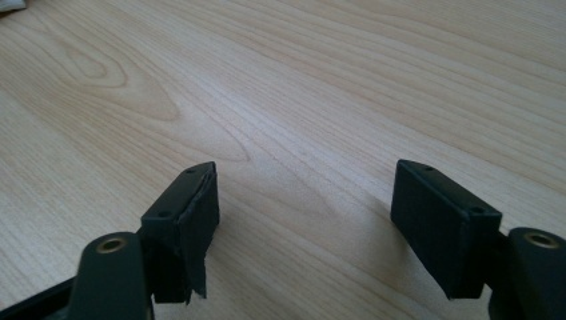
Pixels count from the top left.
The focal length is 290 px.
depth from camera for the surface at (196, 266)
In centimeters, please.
Roughly 7.0cm
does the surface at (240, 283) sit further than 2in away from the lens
Yes
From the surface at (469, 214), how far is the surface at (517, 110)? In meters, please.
Roughly 0.104m
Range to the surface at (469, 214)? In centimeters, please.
Roughly 6.2cm
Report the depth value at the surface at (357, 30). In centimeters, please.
Roughly 16.2cm
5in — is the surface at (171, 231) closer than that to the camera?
Yes
